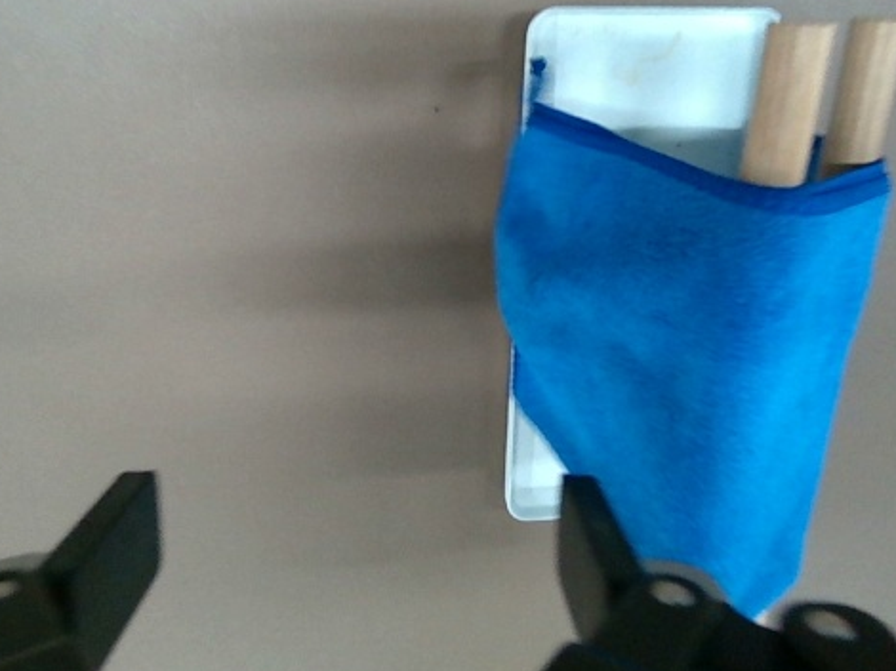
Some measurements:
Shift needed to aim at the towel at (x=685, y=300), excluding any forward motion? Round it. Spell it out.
Right nine centimetres and up four centimetres

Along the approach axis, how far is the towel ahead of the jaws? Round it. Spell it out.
Six centimetres

